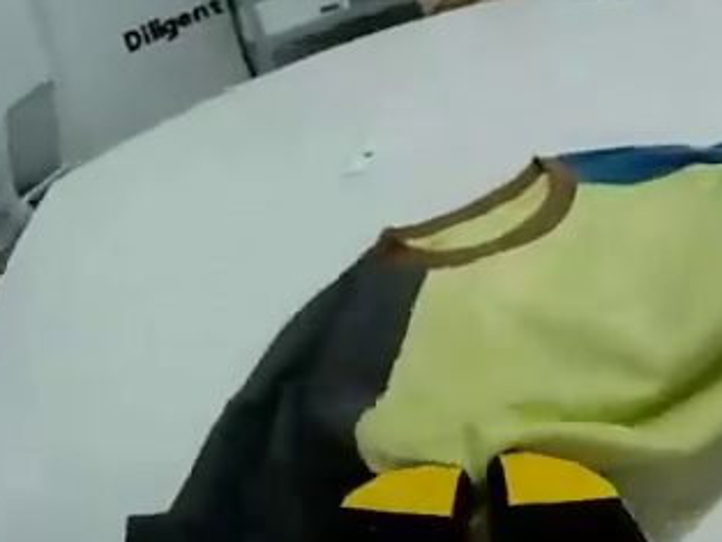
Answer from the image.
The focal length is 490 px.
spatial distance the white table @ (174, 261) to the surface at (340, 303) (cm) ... 19.3
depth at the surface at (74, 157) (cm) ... 218.2
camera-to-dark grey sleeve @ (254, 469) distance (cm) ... 19.9
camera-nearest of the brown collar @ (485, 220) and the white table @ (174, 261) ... brown collar
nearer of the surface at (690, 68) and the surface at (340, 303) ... surface at (340, 303)
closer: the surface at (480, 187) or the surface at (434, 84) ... surface at (480, 187)
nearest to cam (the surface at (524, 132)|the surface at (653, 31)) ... surface at (524, 132)
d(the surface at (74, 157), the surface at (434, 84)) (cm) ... 230.1
